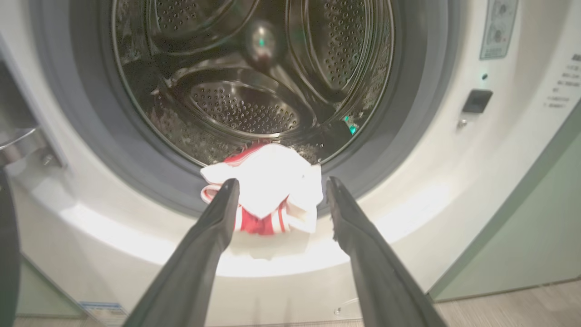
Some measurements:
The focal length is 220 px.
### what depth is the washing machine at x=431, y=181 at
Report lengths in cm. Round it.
It's 26 centimeters away.

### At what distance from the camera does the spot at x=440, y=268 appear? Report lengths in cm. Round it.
35 centimeters or so.

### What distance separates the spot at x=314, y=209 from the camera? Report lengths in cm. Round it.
I'd estimate 24 centimeters.

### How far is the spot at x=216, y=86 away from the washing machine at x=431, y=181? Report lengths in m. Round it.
Somewhere around 0.47 meters.

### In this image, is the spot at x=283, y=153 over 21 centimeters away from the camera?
Yes

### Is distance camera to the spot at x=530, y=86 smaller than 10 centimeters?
No

